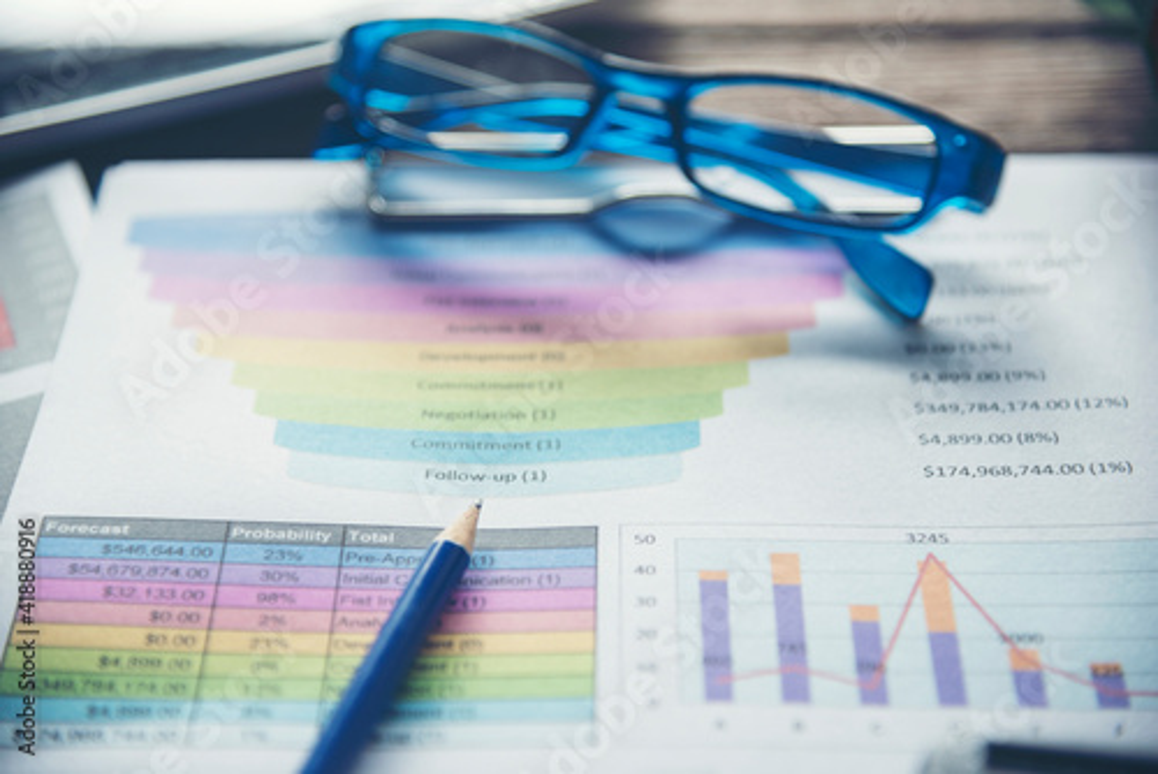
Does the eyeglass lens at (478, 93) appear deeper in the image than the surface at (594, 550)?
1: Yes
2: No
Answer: 1: Yes
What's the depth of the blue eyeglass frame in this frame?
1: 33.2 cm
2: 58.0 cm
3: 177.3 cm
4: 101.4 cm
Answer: 1: 33.2 cm
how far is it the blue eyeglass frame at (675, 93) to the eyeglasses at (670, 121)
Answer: 0.6 cm
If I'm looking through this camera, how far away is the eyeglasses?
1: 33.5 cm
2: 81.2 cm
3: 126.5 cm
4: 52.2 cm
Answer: 1: 33.5 cm
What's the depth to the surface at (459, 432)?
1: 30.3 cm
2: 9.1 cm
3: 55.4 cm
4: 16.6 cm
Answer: 1: 30.3 cm
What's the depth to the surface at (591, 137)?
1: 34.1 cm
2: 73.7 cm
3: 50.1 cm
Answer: 1: 34.1 cm
